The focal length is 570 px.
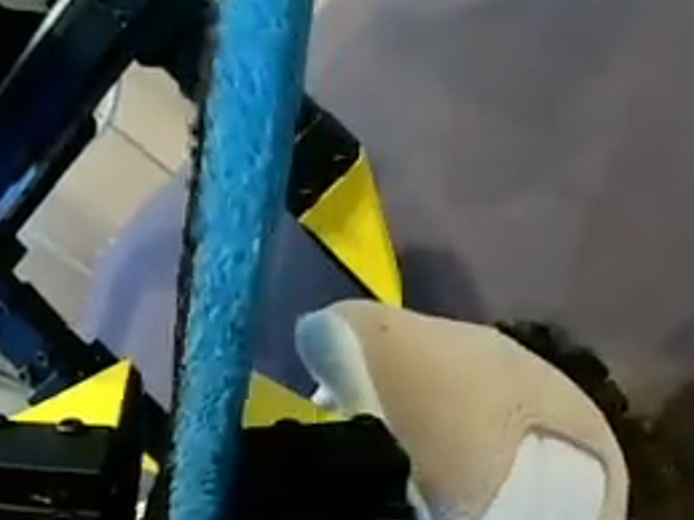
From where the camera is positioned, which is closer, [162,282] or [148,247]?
[162,282]

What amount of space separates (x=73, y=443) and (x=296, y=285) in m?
0.288

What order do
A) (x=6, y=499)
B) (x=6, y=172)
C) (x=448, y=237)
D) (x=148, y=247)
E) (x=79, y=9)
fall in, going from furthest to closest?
(x=148, y=247)
(x=448, y=237)
(x=6, y=172)
(x=79, y=9)
(x=6, y=499)

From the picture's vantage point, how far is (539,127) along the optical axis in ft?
0.909

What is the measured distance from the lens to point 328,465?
8.5cm

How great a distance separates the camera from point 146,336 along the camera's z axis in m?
0.497

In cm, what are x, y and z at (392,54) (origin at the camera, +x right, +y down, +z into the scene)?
(4.5, -17.4, 47.0)

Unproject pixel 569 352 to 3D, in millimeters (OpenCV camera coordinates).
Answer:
(84, 36, 197)

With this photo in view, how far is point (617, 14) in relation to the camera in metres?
0.266

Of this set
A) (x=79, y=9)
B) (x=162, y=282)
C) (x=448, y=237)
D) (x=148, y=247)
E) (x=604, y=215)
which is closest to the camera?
(x=79, y=9)

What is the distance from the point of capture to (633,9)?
0.845ft

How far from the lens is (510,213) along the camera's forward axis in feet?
0.859

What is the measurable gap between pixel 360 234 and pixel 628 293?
0.118m

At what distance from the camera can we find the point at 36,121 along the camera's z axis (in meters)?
0.121

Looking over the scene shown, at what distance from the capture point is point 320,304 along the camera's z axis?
334 mm

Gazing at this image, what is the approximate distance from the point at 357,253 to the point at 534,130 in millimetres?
183

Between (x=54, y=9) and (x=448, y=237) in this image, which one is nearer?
(x=54, y=9)

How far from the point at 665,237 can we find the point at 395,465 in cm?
15.5

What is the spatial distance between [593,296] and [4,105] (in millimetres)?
205

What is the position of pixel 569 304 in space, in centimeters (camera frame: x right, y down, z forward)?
(8.8, 2.0, 20.9)

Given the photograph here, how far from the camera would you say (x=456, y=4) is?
16.80 inches

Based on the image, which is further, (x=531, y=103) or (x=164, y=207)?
(x=164, y=207)

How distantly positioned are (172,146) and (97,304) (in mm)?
1171
